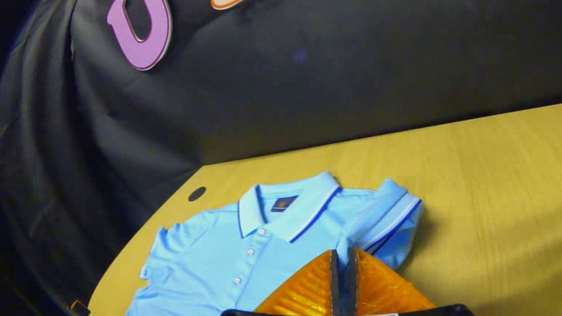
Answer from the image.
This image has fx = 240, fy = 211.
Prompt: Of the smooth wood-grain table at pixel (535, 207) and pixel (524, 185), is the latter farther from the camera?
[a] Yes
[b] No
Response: a

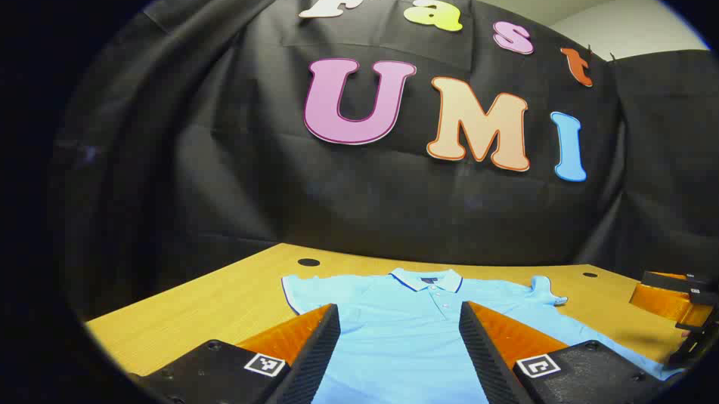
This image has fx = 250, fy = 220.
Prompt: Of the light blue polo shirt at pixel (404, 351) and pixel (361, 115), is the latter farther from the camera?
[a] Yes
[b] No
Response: a

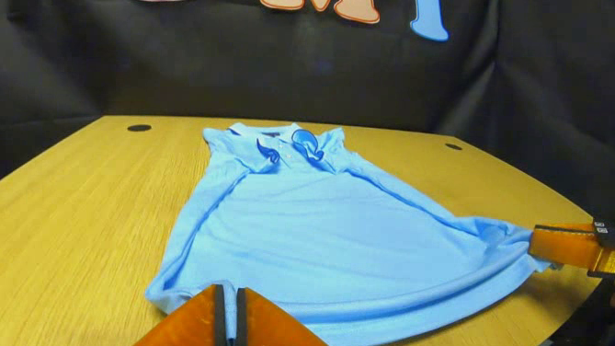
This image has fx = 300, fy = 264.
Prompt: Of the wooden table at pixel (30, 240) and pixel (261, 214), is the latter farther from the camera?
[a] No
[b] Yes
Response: b

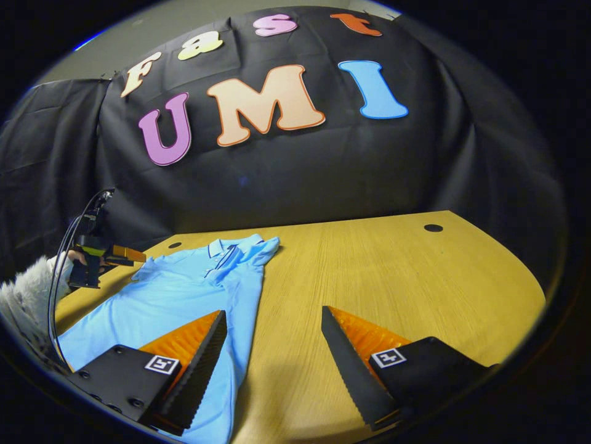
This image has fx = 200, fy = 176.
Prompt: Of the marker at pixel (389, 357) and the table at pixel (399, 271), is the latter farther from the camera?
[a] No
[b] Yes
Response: b

